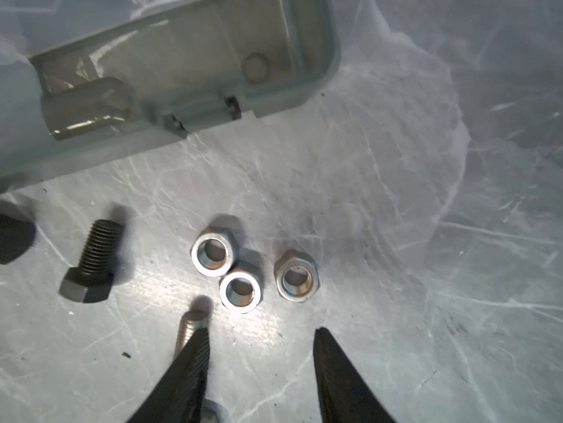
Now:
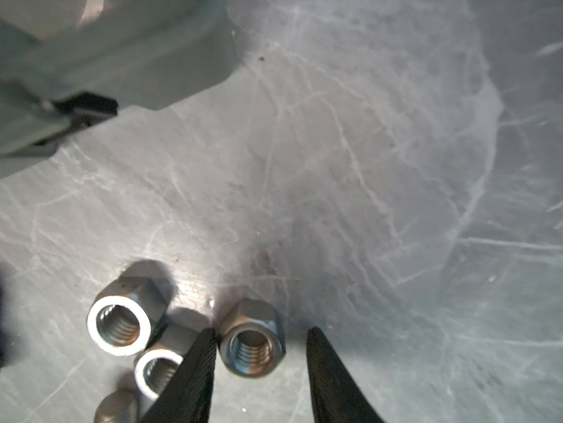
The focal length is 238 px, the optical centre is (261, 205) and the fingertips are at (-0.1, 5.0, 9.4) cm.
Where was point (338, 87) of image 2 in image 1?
[368, 116]
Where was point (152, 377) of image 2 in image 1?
[229, 293]
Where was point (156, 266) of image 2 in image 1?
[235, 221]
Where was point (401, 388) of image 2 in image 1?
[396, 329]
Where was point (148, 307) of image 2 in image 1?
[231, 245]
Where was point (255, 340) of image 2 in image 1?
[299, 277]
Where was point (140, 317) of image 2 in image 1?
[227, 250]
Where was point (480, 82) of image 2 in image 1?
[457, 122]
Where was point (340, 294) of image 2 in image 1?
[358, 253]
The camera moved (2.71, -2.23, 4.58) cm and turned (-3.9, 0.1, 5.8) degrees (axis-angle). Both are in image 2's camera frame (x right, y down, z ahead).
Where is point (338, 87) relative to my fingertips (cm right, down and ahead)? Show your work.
Same point in image 1: (368, 116)
Lens distortion: small
With the camera's turn undone = (368, 116) rotated by (3.9, -0.1, -5.8) degrees = (360, 86)
Parallax in x = 360 − 338 = 22 px
Pixels from centre = 360 − 261 = 99 px
Depth = (focal length × move right − pixels from centre × move ahead) / parallax = (238 × 2.71 − 99 × 4.58) / 22 = (644.98 − 453.42) / 22 = 191.56 / 22 = 8.7 cm
Right of the camera ≈ 2.8 cm
Down from the camera ≈ -4.1 cm
From the fingertips = (right, down, depth) − fingertips = (2.8, -4.1, 8.7) − (-0.1, 5.0, 9.4) = (2.9, -9.1, -0.7) cm
Is that point where the fingertips would close? no
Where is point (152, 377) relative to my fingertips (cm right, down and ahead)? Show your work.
Same point in image 1: (229, 293)
Lens distortion: small
With the camera's turn undone = (229, 293) rotated by (3.9, -0.1, -5.8) degrees = (237, 278)
Parallax in y = 278 − 377 = -99 px
Pixels from centre = 278 − 205 = 73 px
Depth = (focal length × move down − pixels from centre × move ahead) / parallax = (238 × (-2.23) − 73 × 4.58) / (-99) = (-530.74 − 334.34) / (-99) = -865.08 / (-99) = 8.7 cm
Right of the camera ≈ -4.0 cm
Down from the camera ≈ 5.9 cm
From the fingertips = (right, down, depth) − fingertips = (-4.0, 5.9, 8.7) − (-0.1, 5.0, 9.4) = (-3.9, 0.9, -0.7) cm
Is that point where the fingertips would close? maybe
